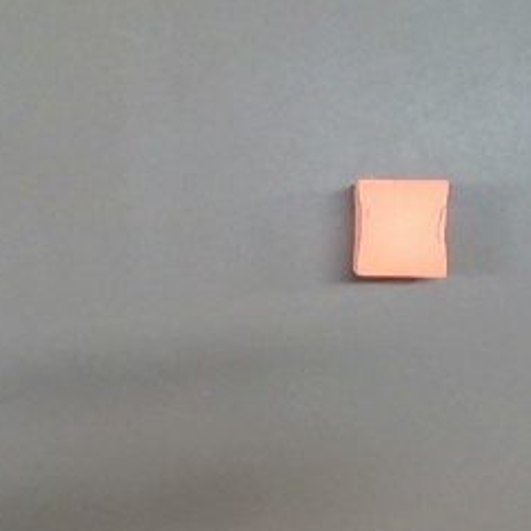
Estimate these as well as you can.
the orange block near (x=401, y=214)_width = 58 millimetres
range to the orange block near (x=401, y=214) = 564 millimetres
